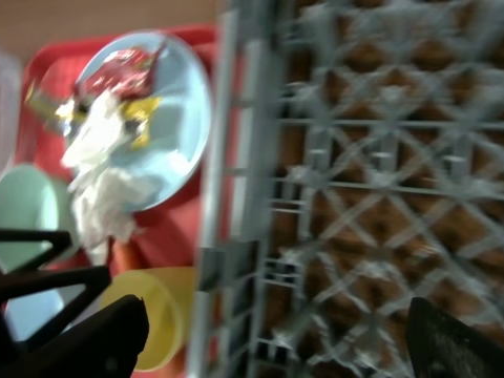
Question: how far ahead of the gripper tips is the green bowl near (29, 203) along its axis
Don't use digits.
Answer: two hundred eighty-one millimetres

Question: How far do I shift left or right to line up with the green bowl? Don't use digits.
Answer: left two hundred eighty-nine millimetres

